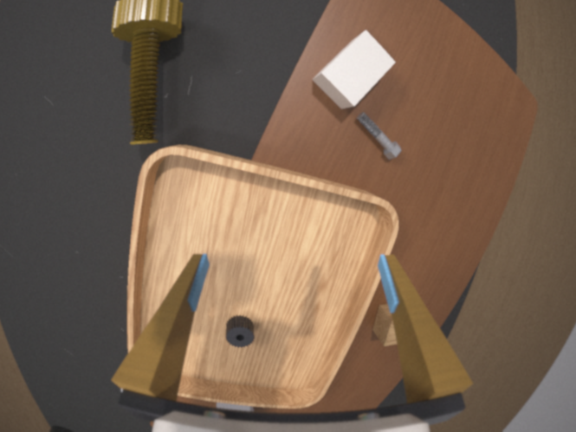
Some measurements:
**Question:** How far does the gear near (240, 331) sit to either side of the jaws? Reply in plain English.
**Answer:** For the gear near (240, 331): 1.6 inches left.

**Question:** What is the forward (approach-axis) distance from the jaw tips to the gear near (240, 331)? Reply in plain English.
**Answer:** Estimated 1.4 inches.

**Question:** Euclidean distance, fingertips → the block near (354, 70)? Reply in plain English.
**Answer:** 5.2 inches, roughly.

**Question:** Would moving the gripper 1.8 inches in its pointing direction leave it still before the bolt near (145, 30)?
**Answer:** yes

**Question:** If the hand keeps moving straight where it points, how far until the fingertips are level with the tray near (256, 271)? Reply in plain English.
**Answer:** It's 2.8 inches.

